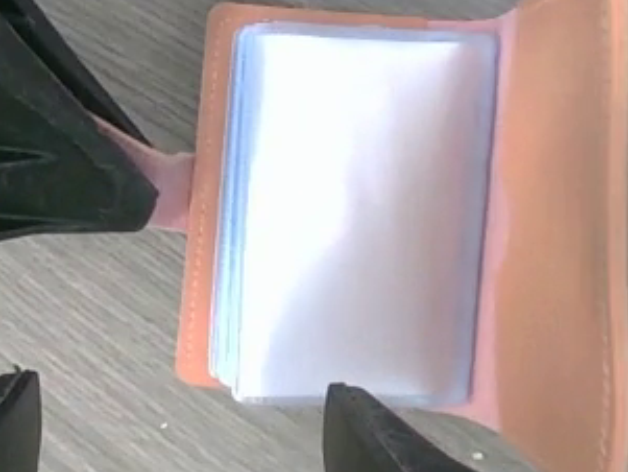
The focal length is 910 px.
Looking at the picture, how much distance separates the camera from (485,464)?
9.78 inches

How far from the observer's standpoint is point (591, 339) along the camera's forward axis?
18.3 cm

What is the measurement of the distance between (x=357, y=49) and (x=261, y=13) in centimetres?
4.1

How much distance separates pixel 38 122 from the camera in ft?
0.608

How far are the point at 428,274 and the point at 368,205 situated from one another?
0.023 meters

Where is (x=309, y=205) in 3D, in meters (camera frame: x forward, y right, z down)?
(0.229, -0.002, -0.007)

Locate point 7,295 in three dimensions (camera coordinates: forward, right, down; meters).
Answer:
(0.287, -0.102, 0.020)

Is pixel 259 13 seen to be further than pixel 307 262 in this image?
Yes

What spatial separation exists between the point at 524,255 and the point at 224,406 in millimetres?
103

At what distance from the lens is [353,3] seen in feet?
0.847

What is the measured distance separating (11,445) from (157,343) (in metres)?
0.150

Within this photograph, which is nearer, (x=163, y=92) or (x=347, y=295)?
(x=347, y=295)

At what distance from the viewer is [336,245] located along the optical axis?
0.756ft

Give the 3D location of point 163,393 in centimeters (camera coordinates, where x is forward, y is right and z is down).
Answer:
(27.3, -4.7, 4.9)

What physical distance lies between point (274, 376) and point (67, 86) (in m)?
0.087

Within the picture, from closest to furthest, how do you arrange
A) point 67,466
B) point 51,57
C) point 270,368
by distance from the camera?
point 51,57 → point 270,368 → point 67,466

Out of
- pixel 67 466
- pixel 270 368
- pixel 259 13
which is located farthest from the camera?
pixel 67 466

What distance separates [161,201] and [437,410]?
9.1 cm

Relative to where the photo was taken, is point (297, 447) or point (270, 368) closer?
point (270, 368)

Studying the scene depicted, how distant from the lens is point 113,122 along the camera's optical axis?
0.214 meters

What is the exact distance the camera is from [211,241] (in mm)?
243

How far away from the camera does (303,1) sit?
0.858ft

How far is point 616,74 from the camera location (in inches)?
7.25
